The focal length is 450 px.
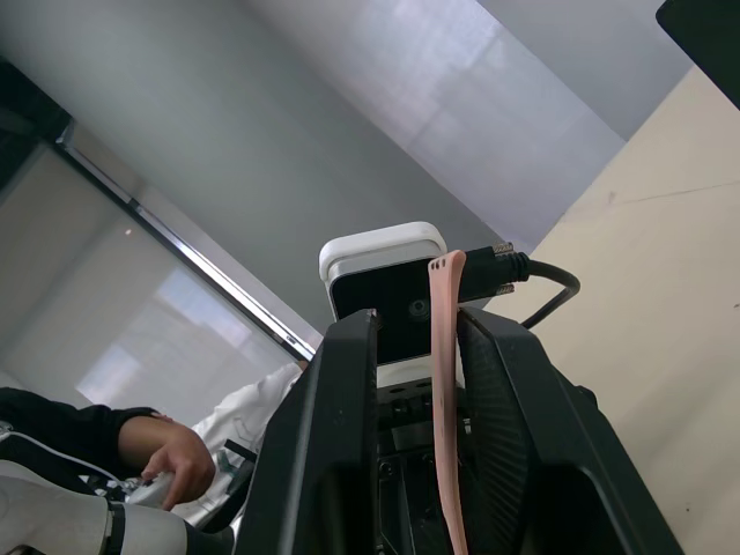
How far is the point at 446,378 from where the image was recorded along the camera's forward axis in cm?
9.6

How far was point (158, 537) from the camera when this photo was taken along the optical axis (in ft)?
0.932

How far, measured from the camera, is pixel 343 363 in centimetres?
7.1

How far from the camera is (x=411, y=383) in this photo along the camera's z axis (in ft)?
0.534

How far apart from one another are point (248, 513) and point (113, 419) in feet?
3.188

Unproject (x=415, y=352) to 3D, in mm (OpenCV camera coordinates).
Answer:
(18, 28, 170)

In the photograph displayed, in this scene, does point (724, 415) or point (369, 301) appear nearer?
point (369, 301)

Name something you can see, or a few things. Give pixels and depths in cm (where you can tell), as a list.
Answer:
- strap [442,383]: 9.7 cm
- person [175,444]

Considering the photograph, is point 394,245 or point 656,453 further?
point 656,453

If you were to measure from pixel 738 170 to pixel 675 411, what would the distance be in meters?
0.252

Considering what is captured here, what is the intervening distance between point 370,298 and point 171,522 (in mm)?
249

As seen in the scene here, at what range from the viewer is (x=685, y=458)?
22.7 centimetres

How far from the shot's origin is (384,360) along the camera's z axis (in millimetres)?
170

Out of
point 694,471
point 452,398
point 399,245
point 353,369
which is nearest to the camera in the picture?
point 353,369

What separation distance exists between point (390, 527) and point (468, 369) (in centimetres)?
7.2

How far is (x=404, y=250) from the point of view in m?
0.158

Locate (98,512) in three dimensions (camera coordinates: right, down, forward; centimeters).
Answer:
(-16.2, 14.2, 27.1)

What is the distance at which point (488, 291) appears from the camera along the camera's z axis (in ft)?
0.548
